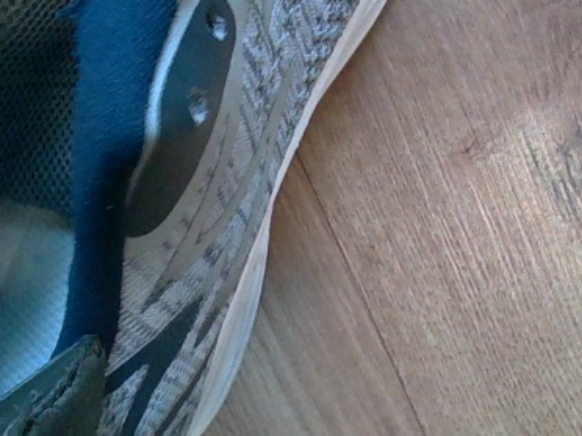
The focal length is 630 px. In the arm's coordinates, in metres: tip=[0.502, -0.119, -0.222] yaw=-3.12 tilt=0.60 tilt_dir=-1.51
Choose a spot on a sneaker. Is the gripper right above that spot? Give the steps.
Sneaker: at (89, 38)
Spot straight below the gripper: (342, 312)
Gap right in the picture ~ -0.040 m
Gap up in the picture ~ 0.046 m
Picture right, in the arm's axes = (cos(yaw), sin(yaw)) = (cos(-3.12), sin(-3.12)) = (-1.000, -0.022)
Picture up, in the arm's axes = (-sin(yaw), cos(yaw)) = (0.022, -1.000)
Move = gap right * picture right + gap up * picture up = -0.040 * (-1.000, -0.022) + 0.046 * (0.022, -1.000) = (0.041, -0.045) m
Goal = tip + move = (0.502, -0.119) + (0.041, -0.045) = (0.543, -0.164) m
Length of the move = sqrt(0.041**2 + (-0.045)**2) = 0.061 m
Lined up (within 0.02 m)? 0.061 >= 0.02, so no
